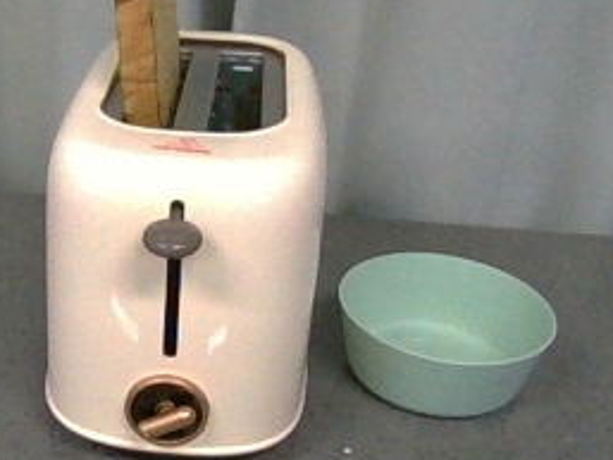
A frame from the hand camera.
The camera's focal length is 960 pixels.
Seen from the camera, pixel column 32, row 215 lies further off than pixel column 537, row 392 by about 5.5 inches.
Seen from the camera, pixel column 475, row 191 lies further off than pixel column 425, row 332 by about 6.3 inches.
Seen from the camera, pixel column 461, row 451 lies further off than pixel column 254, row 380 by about 2.8 inches.
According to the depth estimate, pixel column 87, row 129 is 16.4 inches from the camera.
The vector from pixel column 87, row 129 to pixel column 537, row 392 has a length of 12.2 inches.
